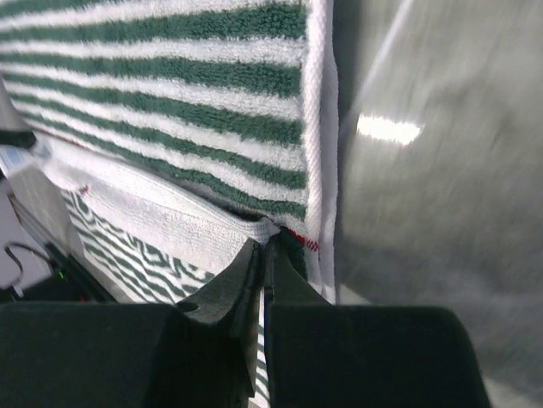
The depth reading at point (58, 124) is 276 mm.
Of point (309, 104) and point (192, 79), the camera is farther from point (192, 79).
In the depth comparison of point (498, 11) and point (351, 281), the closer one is point (498, 11).
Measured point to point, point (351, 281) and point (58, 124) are 267 mm apart.
